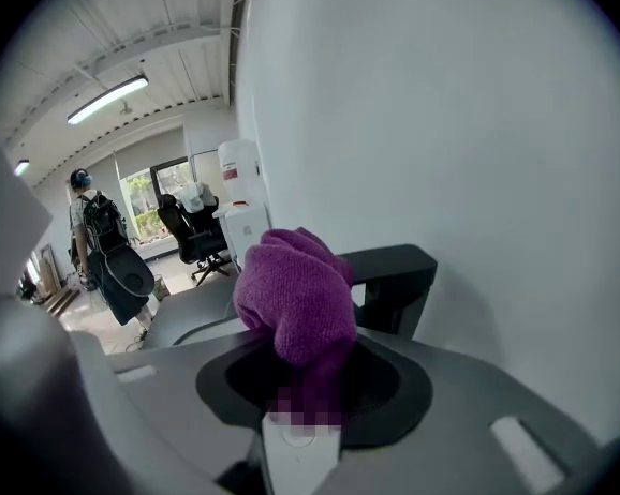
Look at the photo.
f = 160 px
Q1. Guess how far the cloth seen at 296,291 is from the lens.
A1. 0.074 m

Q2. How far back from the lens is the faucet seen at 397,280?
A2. 0.115 m

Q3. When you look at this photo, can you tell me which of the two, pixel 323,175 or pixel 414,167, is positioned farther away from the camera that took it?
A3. pixel 323,175

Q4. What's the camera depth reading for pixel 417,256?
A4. 0.124 m

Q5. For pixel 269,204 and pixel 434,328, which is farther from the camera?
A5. pixel 269,204

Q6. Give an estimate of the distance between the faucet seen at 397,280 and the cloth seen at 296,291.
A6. 0.085 m

